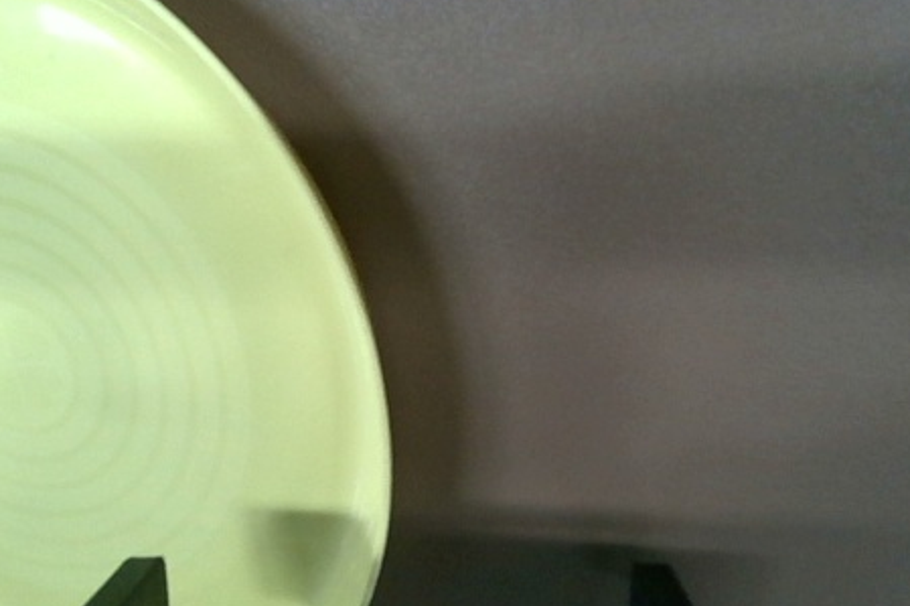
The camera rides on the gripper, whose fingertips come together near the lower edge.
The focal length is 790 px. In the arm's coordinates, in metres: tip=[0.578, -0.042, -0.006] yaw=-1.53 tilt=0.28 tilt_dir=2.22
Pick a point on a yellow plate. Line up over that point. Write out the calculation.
Yellow plate: at (92, 353)
Where the gripper would land: (407, 582)
Error right in the picture: about -0.061 m
Error up in the picture: about 0.050 m
Picture right, in the arm's axes = (cos(yaw), sin(yaw)) = (cos(-1.53), sin(-1.53)) = (0.041, -0.999)
Picture up, in the arm's axes = (-sin(yaw), cos(yaw)) = (0.999, 0.041)
Move = error right * picture right + error up * picture up = -0.061 * (0.041, -0.999) + 0.050 * (0.999, 0.041) = (0.047, 0.063) m
Goal = tip + move = (0.578, -0.042) + (0.047, 0.063) = (0.625, 0.021) m
Length of the move = sqrt(0.047^2 + 0.063^2) = 0.079 m
Already lined up (within 0.02 m)? 0.079 >= 0.02, so no
